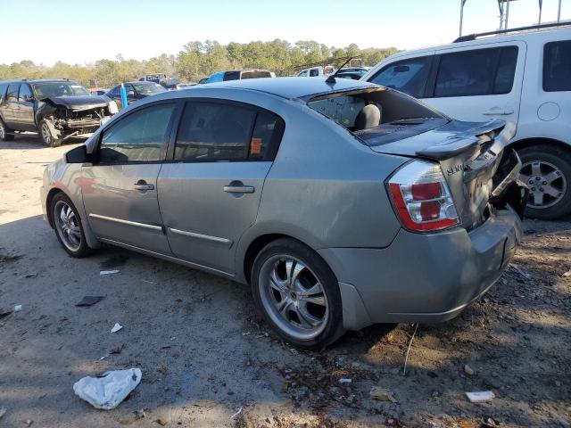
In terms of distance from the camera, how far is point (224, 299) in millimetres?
3719

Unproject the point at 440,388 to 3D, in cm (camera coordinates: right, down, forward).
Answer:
(84, 95, 249)

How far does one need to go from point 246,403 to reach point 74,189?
9.73 ft

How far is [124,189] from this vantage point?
3.85m

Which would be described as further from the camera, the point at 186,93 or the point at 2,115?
the point at 2,115

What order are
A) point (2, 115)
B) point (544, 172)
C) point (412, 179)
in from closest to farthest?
point (412, 179), point (544, 172), point (2, 115)

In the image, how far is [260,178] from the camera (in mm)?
2855

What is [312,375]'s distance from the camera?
8.75ft

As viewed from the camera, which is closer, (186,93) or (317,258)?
(317,258)

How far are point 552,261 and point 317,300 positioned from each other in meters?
2.42

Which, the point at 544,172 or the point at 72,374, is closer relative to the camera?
the point at 72,374

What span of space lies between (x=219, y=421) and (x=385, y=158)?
1.64m

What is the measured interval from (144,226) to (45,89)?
12813mm

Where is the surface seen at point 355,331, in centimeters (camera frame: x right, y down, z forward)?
(46, 77, 301)

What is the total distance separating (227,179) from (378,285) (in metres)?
1.23

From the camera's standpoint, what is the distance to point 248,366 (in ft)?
9.18

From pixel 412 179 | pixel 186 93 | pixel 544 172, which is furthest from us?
pixel 544 172

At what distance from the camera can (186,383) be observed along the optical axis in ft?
8.85

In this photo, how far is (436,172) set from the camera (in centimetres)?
236

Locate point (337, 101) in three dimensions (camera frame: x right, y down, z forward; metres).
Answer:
(0.38, -0.82, 3.33)

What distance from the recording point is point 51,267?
461 centimetres

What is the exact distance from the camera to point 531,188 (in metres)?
4.95

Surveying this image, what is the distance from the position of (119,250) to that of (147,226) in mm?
1404
